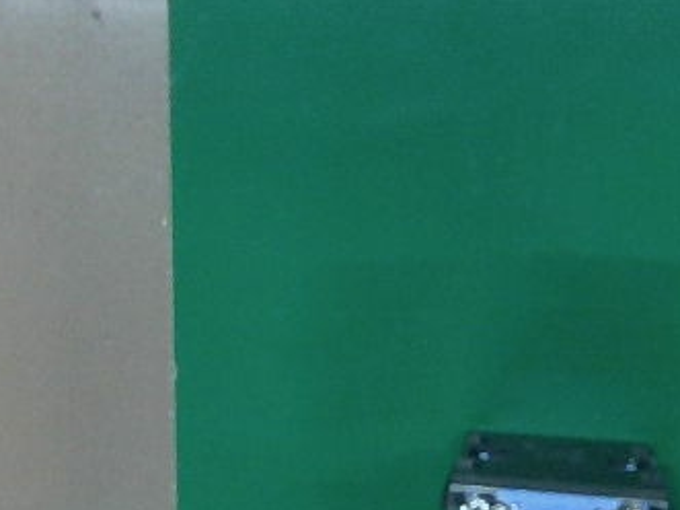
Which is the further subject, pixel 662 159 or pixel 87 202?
pixel 87 202

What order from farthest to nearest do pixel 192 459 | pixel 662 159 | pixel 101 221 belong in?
1. pixel 101 221
2. pixel 192 459
3. pixel 662 159

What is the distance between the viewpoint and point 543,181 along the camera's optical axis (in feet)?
0.50

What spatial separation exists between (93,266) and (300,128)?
0.11m

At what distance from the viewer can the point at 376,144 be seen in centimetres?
15.7

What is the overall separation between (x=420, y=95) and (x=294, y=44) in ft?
0.07

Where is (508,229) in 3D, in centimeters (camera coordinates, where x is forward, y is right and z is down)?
(15.3, 2.7, -0.4)

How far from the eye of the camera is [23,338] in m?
0.26

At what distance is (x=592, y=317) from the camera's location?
152 mm

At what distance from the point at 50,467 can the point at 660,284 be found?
6.93 inches

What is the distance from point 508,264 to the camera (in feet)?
0.51

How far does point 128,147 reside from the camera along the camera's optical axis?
0.24m

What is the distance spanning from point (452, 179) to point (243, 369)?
0.159ft

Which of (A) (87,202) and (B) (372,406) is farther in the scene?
(A) (87,202)

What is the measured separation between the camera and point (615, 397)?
153mm

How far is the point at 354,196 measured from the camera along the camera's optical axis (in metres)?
0.16

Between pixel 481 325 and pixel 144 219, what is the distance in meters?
0.12

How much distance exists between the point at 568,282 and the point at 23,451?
168mm

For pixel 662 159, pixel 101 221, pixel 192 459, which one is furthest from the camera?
pixel 101 221

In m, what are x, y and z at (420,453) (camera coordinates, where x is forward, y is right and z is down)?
(0.161, 0.014, 0.034)

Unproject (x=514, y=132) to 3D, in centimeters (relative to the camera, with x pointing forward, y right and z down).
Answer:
(15.1, 2.8, -2.0)

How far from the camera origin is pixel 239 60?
160mm

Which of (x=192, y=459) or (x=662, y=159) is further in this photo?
(x=192, y=459)
